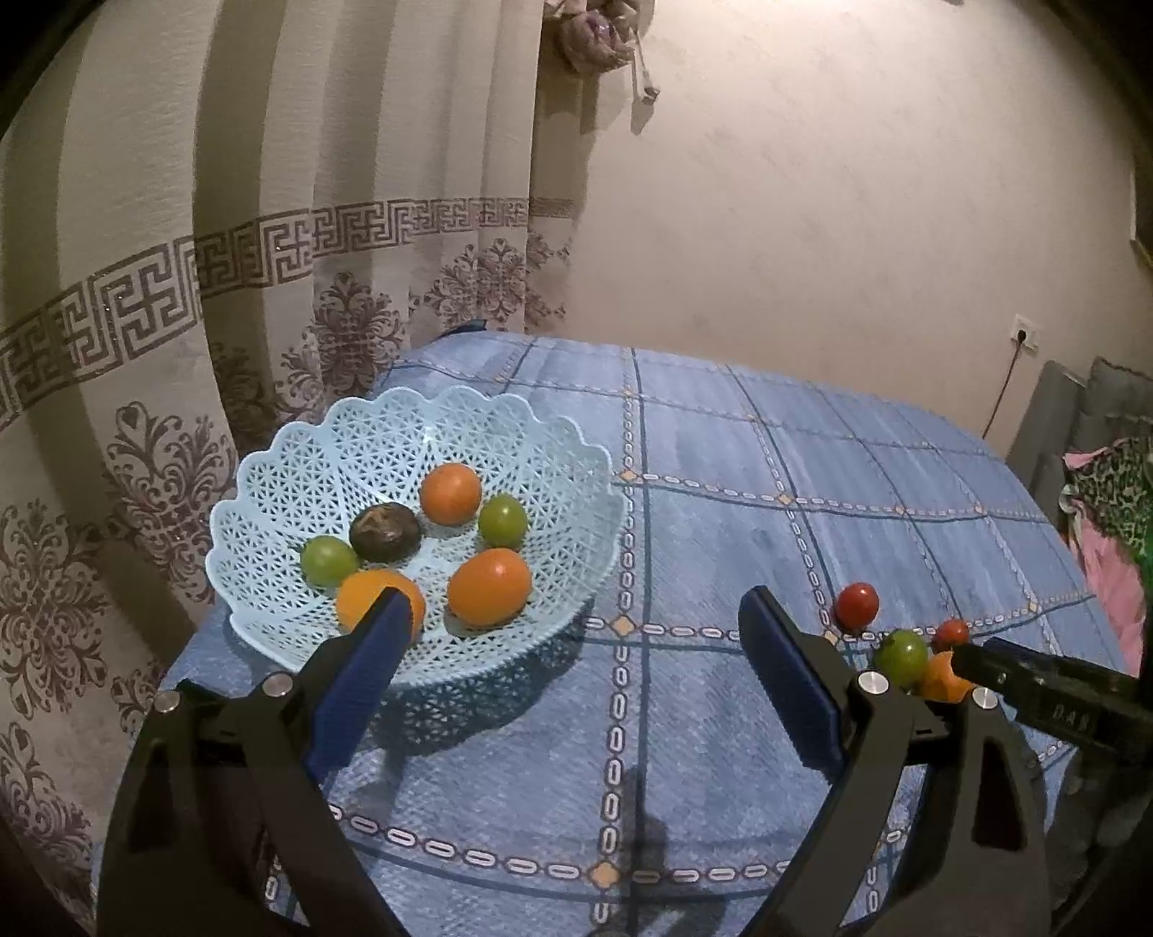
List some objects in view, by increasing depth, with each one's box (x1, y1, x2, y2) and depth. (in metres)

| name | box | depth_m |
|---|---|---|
| green fruit | [873, 629, 929, 689] | 0.179 |
| orange fruit | [335, 569, 426, 640] | 0.180 |
| orange fruit | [447, 548, 532, 629] | 0.196 |
| green fruit | [301, 535, 359, 588] | 0.203 |
| red tomato | [834, 582, 880, 634] | 0.216 |
| green fruit | [478, 493, 528, 548] | 0.241 |
| light blue plastic basket | [207, 386, 624, 686] | 0.246 |
| orange fruit | [419, 463, 482, 526] | 0.247 |
| beige patterned curtain | [525, 0, 601, 334] | 0.802 |

